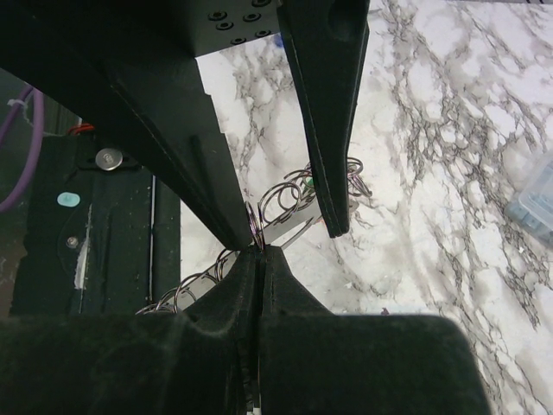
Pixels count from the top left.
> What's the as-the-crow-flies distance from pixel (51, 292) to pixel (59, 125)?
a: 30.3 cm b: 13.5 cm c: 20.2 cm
c
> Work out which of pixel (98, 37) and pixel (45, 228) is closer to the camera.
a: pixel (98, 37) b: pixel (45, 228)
a
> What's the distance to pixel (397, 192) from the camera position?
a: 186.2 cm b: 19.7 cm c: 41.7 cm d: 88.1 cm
c
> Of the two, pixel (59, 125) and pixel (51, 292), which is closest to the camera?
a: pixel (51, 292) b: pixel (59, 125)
a
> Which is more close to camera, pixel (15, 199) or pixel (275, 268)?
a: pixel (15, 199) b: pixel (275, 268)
b
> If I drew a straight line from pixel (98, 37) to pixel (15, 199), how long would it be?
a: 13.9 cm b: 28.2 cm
b
